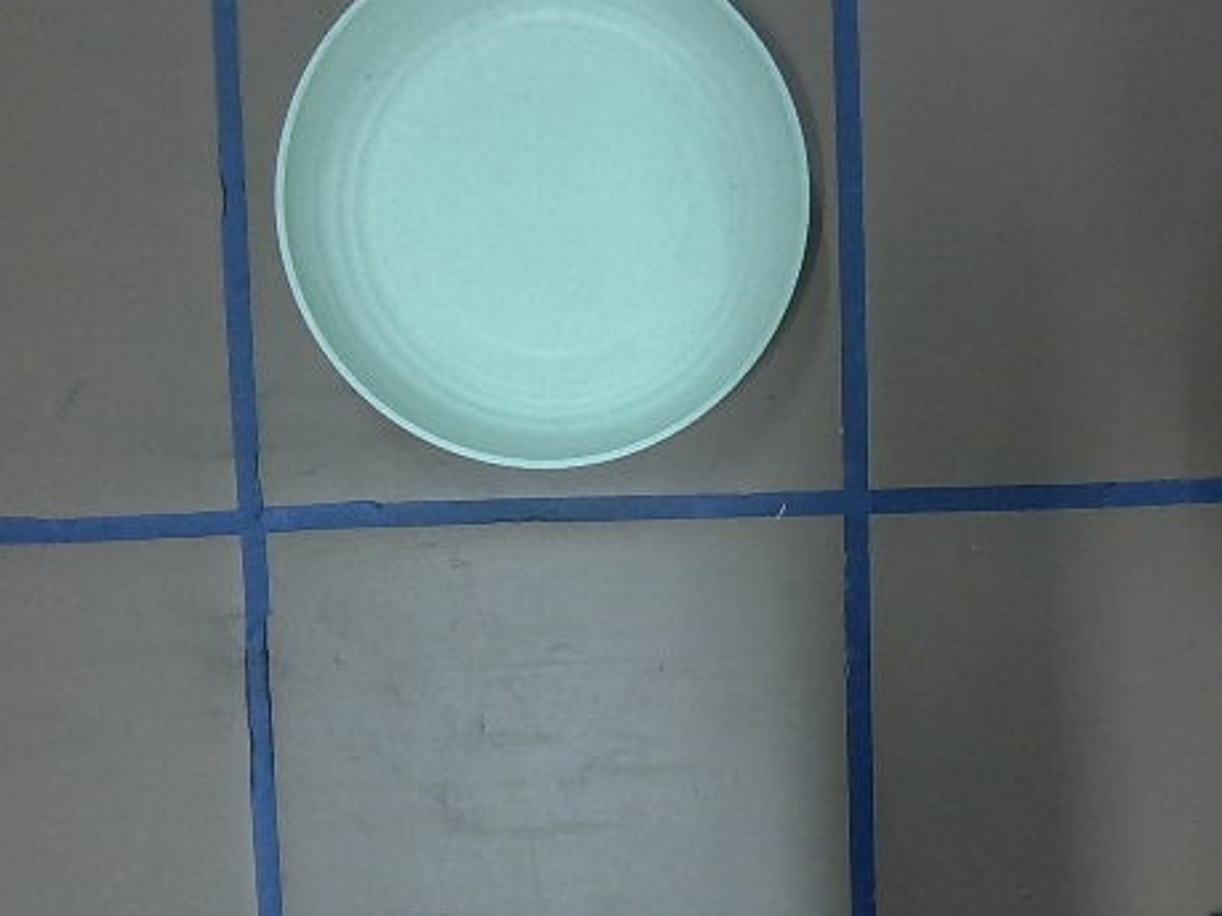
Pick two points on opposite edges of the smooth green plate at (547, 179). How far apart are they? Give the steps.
True size ≈ 19.9 cm
Edges: (278, 197), (808, 197)
Size in the image = 808 − 278 = 530 px
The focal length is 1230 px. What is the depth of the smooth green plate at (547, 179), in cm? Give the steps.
Depth = focal length × true size / size in the image = 1230 × 19.9 / 530 = 46.2 cm
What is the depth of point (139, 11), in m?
0.48
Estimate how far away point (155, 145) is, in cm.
48.6
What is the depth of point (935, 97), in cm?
47.9
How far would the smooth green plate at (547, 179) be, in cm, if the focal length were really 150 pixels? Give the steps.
Depth = focal length × true size / size in the image = 150 × 19.9 / 530 = 5.6 cm
